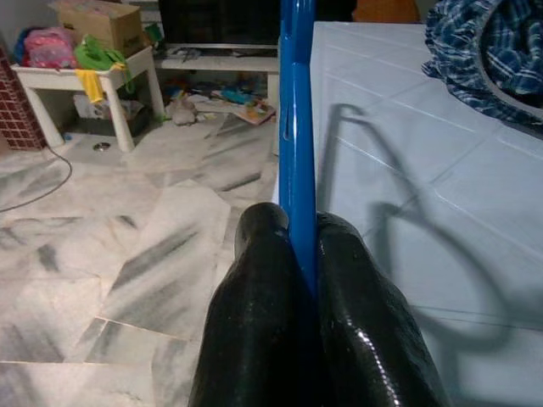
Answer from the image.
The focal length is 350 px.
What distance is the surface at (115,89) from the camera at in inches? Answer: ~60.7 in.
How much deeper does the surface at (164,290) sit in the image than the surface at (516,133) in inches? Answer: ~29.3 in.
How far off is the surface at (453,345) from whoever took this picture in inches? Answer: ~5.6 in.
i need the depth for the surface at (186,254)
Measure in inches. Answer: ~45.7 in.
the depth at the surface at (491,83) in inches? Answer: ~12.0 in.
